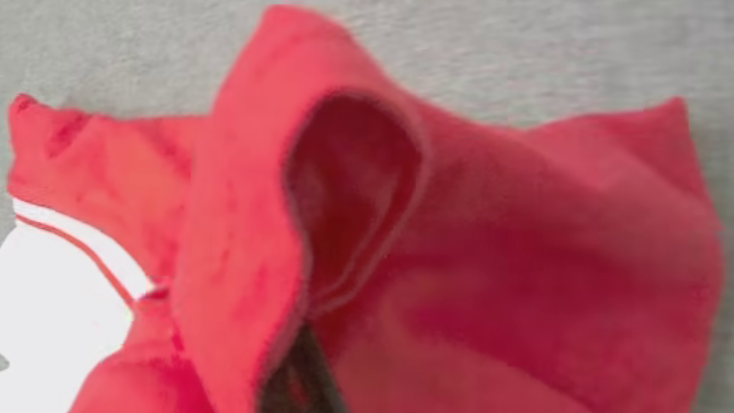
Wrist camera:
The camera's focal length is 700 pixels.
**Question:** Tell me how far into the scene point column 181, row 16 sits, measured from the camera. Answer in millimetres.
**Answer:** 314mm

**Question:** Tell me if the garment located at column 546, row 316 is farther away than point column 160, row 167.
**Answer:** No

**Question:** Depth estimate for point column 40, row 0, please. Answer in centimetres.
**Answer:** 39.0cm

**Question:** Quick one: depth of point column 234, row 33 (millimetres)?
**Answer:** 293mm

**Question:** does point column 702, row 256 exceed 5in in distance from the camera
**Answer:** Yes

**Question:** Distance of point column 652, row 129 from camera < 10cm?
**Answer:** No

